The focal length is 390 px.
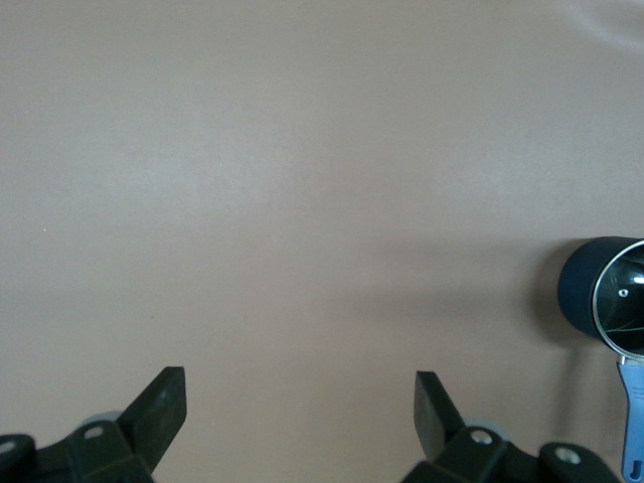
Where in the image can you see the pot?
(604, 302)

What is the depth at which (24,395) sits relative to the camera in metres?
0.613

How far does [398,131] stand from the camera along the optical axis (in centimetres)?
57.8

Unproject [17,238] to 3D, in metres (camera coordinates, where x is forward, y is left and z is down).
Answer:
(0.589, 0.468, -0.010)

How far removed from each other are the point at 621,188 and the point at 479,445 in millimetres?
653

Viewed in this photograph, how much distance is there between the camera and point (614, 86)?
575 mm

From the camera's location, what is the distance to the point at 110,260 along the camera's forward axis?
0.593 m

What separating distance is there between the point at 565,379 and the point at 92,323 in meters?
0.752

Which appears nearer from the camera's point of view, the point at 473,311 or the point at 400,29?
the point at 400,29

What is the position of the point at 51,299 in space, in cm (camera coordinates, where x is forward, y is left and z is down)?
(59.8, 42.3, 8.3)

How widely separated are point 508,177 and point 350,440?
48.0 cm

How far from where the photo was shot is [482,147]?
1.908 feet

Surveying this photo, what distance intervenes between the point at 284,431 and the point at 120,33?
65.1cm

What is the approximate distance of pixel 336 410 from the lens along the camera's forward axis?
2.032 feet

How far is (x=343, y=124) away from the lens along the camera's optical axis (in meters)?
0.576

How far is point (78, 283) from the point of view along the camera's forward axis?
596mm

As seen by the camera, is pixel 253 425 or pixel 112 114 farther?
pixel 253 425
